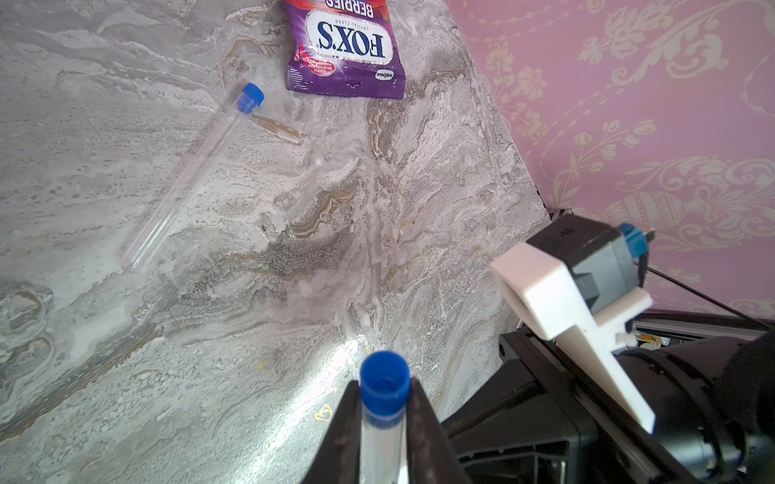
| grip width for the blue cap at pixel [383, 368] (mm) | 15 |
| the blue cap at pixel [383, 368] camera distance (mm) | 86 |
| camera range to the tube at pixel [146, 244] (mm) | 192 |
